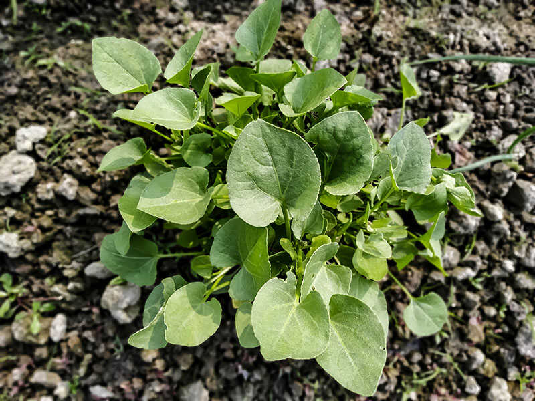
Q1. How wide does the small rock at (122, 302) measure? Measure in mm. Reply in plain English.
A1. About 31 millimeters across.

Q2. What's the distance to the green leaf at (271, 174) from the camera position? Measure in mm. Reply in plain English.
A2. About 254 millimeters.

Q3. Before the grasp: does the green leaf at (271, 174) fit within a 38 millimeters grip aperture?
A3. nope

